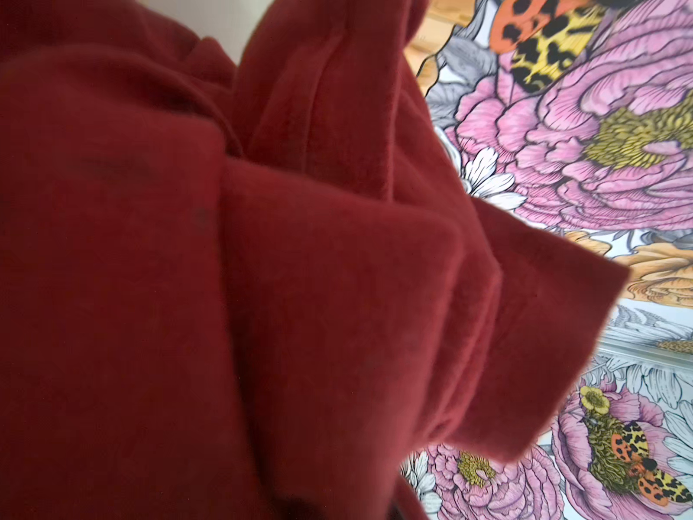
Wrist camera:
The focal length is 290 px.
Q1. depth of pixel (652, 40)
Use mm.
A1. 227

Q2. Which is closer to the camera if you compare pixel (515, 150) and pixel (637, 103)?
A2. pixel (637, 103)

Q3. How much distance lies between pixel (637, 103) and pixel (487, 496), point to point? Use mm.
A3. 896

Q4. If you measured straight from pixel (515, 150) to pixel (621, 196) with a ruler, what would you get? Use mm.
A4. 146

